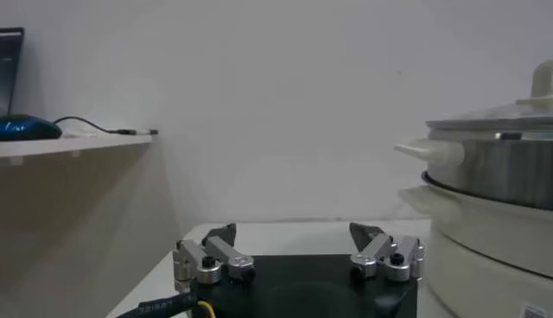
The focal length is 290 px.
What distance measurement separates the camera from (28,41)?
2.118 feet

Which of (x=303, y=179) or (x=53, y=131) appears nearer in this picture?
(x=53, y=131)

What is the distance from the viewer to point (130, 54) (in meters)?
0.63

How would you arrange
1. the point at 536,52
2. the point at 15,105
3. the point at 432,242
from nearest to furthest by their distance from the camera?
the point at 432,242, the point at 536,52, the point at 15,105

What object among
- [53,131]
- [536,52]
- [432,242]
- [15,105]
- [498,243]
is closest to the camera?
[498,243]

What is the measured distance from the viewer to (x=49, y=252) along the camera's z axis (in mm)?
699

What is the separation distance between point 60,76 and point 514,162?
83.6 centimetres

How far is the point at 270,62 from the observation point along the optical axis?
2.027ft

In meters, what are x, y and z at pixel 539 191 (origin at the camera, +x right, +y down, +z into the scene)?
(0.212, 0.022, 0.228)

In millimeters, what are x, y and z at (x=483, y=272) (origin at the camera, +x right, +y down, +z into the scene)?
(200, 105, 272)

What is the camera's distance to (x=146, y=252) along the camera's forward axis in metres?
0.69

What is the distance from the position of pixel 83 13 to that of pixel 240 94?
0.40m

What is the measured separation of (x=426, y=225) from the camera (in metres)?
0.60

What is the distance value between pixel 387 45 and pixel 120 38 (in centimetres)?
58.5

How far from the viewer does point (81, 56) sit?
64.2 centimetres

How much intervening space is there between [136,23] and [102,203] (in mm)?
421

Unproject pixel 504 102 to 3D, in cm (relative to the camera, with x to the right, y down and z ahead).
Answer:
(48.7, -13.1, 60.4)

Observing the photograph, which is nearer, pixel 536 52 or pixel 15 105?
pixel 536 52

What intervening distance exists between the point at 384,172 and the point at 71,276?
0.80 meters

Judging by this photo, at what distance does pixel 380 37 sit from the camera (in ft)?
1.97

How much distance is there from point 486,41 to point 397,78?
0.20 meters

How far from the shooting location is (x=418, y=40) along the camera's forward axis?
597 millimetres

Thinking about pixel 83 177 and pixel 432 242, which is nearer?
pixel 432 242
